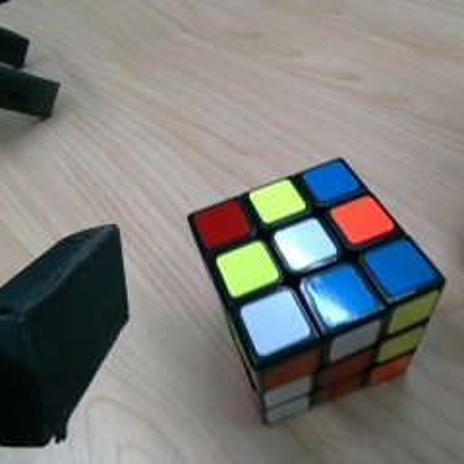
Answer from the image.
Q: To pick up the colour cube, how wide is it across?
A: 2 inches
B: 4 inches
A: A
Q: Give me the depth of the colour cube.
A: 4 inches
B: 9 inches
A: A
